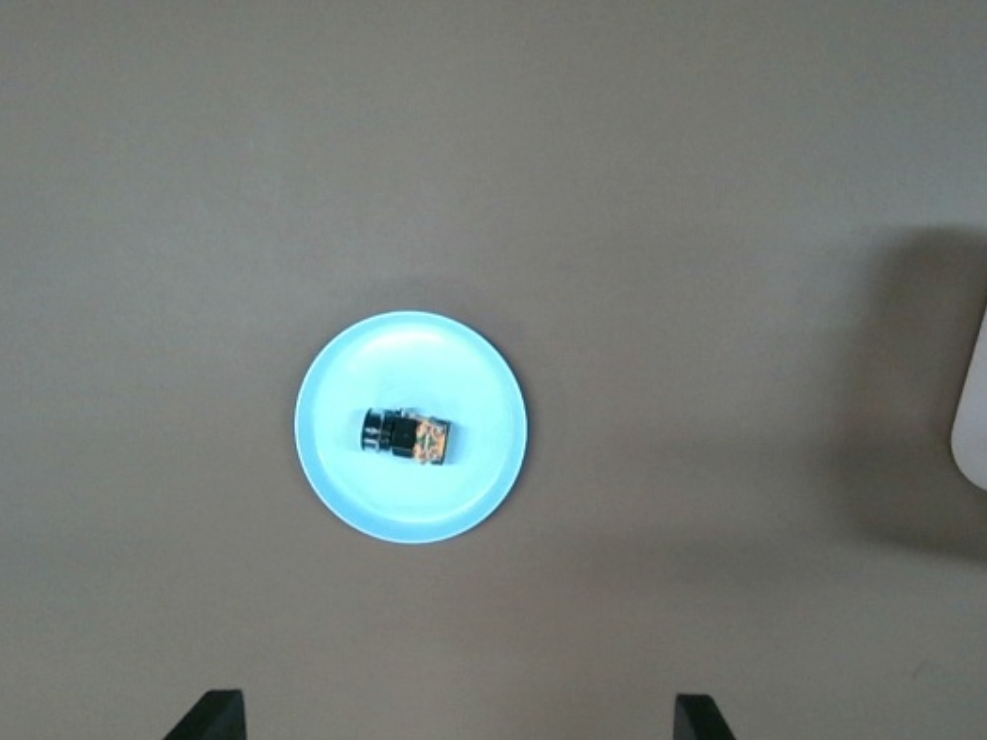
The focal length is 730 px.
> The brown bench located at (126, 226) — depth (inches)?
23.0 inches, roughly.
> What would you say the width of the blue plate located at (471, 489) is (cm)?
I'd say 18.8 centimeters.
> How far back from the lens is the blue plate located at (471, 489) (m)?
The camera is 0.599 meters from the blue plate located at (471, 489).
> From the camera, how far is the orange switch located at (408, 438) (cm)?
Roughly 56.8 centimeters from the viewpoint.
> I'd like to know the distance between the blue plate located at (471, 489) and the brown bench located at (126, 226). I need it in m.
Straight line: 0.351 meters.
